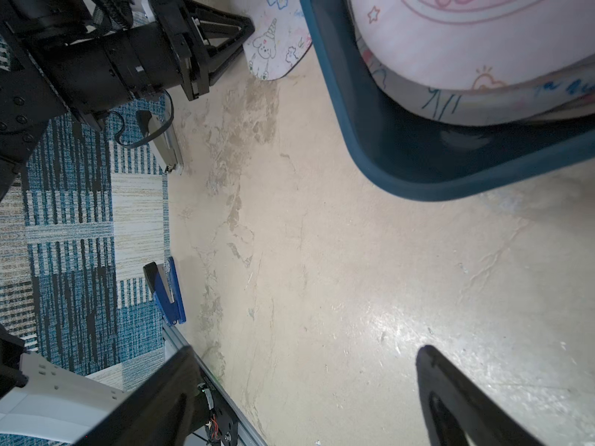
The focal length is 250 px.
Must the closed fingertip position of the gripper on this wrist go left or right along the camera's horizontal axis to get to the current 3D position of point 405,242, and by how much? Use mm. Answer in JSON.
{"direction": "right", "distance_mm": 83}

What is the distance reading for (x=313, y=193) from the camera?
0.881 ft

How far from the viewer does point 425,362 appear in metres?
0.09

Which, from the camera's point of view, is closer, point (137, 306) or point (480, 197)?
point (480, 197)

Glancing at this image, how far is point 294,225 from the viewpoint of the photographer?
29.5 centimetres

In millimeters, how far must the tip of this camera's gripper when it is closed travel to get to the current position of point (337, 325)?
174

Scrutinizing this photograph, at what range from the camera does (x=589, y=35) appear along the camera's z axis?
99mm

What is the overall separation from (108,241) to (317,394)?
61.8 cm

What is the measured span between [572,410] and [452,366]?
0.427 feet

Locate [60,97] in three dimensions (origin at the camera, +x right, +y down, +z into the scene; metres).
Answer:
(-0.213, -0.105, 0.232)

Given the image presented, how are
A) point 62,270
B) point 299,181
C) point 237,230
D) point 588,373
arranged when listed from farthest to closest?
point 62,270 → point 237,230 → point 299,181 → point 588,373

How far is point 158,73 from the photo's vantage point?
0.27 meters

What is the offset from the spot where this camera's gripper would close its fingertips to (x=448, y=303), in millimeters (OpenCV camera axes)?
(105, 4, 83)

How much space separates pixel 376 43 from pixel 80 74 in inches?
10.52

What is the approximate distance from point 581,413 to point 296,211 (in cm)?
24.8

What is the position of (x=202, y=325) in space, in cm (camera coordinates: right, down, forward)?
(-19.4, 19.7, 52.6)

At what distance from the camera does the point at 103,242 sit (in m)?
0.63

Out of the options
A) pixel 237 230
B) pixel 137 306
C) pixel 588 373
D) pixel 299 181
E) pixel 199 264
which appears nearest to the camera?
pixel 588 373

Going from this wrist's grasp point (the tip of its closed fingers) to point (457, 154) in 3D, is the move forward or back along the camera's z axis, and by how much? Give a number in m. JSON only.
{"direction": "forward", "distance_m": 0.055}

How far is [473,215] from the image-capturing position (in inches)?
6.41

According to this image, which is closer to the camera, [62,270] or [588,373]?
[588,373]

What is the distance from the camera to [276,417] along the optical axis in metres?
0.35

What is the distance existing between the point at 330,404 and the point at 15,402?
0.33 m

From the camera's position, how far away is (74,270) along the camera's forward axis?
1.975 ft

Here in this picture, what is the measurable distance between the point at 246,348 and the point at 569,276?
1.265 ft

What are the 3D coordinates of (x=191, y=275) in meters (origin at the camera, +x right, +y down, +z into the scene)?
(-0.231, 0.108, 0.557)

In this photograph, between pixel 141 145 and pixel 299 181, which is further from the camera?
pixel 141 145
